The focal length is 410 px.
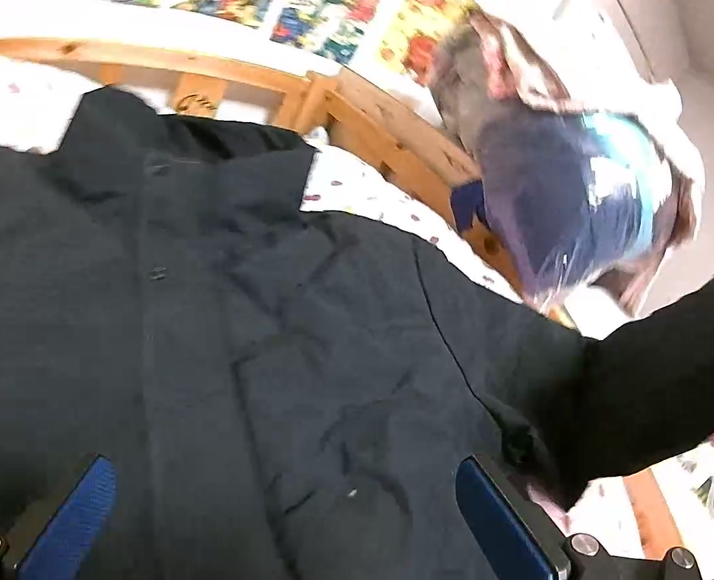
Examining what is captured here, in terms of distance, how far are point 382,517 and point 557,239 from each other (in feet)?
1.393

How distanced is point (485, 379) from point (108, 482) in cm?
27.9

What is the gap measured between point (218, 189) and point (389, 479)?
0.251 metres

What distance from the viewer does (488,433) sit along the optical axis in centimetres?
27.4

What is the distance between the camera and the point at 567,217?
1.554 feet

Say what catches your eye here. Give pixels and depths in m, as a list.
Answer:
- pine bed rail [227, 83]: 0.843 m
- large dark navy jacket [133, 343]: 0.211 m
- white bed sheet [360, 197]: 0.514 m

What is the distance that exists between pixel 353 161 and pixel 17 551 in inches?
23.24

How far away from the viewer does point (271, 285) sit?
0.298m

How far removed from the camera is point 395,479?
214 millimetres

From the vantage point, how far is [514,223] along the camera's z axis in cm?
52.8

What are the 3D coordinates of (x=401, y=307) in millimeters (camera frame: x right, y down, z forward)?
(36, 13, 333)

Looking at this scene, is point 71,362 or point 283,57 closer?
point 71,362

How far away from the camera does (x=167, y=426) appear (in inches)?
7.45

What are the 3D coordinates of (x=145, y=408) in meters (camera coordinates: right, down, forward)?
(-0.109, 0.061, 0.188)

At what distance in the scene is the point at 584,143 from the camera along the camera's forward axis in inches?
17.88

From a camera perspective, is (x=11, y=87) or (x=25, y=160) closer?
(x=25, y=160)

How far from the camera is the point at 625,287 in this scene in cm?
79.2

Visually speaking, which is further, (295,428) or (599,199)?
(599,199)
